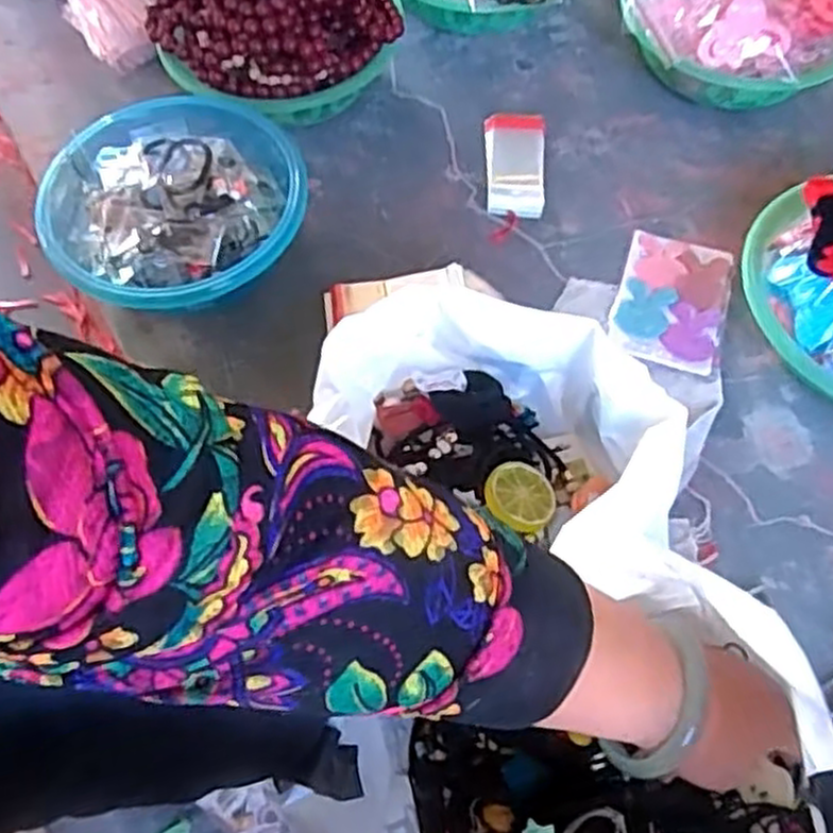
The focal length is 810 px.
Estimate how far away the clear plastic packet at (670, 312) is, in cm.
72.2
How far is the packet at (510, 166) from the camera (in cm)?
79.0
